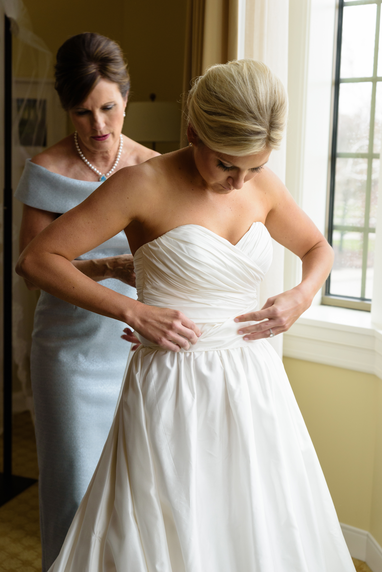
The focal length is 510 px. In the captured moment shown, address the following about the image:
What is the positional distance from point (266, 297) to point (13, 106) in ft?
6.82

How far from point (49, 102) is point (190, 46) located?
1.30m

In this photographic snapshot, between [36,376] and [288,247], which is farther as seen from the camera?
[36,376]

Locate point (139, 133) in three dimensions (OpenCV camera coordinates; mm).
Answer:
(-300, -883, 2969)

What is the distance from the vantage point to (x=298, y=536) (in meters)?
1.32

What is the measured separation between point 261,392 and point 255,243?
41 cm

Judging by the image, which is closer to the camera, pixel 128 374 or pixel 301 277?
pixel 128 374

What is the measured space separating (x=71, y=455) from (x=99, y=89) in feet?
4.60

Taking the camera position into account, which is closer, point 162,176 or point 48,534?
point 162,176

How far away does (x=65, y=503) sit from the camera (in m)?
2.05

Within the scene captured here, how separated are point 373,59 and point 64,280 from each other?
74.7 inches

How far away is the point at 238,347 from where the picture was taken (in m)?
1.42

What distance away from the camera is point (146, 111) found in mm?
2936

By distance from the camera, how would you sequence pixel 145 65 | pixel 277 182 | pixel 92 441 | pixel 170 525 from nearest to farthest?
pixel 170 525, pixel 277 182, pixel 92 441, pixel 145 65

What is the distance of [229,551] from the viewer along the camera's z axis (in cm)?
129

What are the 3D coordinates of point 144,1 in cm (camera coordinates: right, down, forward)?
(-30, -185, 333)

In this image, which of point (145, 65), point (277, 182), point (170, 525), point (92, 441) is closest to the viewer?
point (170, 525)

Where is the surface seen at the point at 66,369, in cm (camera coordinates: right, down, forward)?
(-49, 33, 204)

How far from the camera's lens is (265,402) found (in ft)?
4.54

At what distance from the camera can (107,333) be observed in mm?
2113

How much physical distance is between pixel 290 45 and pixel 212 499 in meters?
1.88

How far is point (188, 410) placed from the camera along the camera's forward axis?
1.30 metres

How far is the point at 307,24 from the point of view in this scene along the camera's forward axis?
86.6 inches
